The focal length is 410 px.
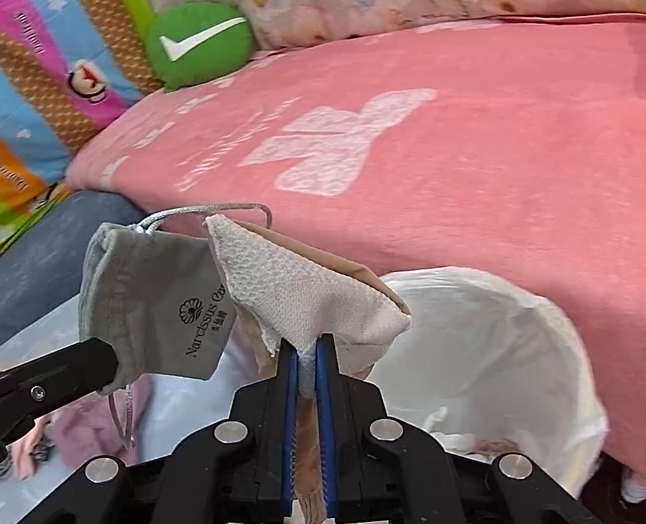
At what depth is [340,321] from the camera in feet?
0.392

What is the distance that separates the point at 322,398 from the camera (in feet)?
0.304

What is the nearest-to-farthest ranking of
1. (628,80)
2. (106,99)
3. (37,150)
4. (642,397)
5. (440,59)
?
(642,397) < (628,80) < (440,59) < (37,150) < (106,99)

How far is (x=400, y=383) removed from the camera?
16.69 inches

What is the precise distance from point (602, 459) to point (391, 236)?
1.234ft

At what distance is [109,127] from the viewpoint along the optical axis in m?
1.101

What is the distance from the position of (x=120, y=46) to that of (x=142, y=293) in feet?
4.203

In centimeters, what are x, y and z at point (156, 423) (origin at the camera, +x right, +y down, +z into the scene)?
(-15.4, 15.2, 34.4)

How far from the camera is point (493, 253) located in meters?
0.317

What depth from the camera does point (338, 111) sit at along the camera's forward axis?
24.33 inches

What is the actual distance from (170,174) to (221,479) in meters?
0.673

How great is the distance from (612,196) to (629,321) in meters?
0.122

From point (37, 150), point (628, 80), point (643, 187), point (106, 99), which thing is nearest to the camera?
point (643, 187)

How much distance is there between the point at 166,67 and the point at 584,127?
1211 millimetres

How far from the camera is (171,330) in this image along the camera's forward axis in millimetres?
167

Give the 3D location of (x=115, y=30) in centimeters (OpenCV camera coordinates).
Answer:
(-64.8, -73.0, 103.4)

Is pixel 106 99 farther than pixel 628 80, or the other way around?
pixel 106 99

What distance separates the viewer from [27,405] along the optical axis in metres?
0.093

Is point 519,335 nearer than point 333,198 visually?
Yes

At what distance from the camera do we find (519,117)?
17.23 inches

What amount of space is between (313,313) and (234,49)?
127.0 cm

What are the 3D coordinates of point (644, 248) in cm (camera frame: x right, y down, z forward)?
(25.5, -0.9, 25.5)

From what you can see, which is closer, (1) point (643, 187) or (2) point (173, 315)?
(2) point (173, 315)
